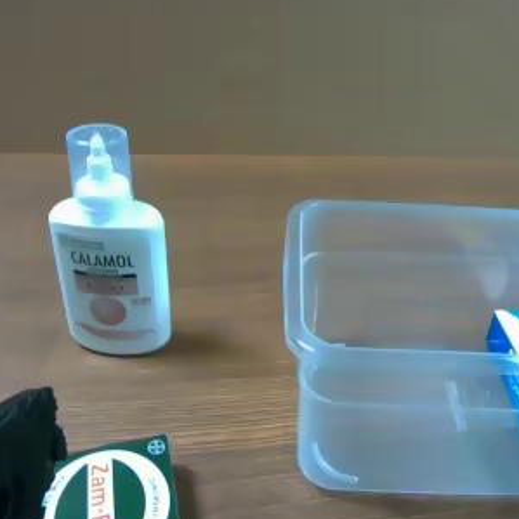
> What's the depth to the green Zam-Buk box, in cm? Roughly is fine.
Maybe 24 cm.
> I'm wondering how far the white Calamol bottle @ <106, 226> is from the green Zam-Buk box @ <113, 488>. (Unit: cm) Roughly is fine.
My estimate is 13 cm.
> What width must the gripper clear to close on the white Calamol bottle, in cm? Roughly is fine.
roughly 6 cm
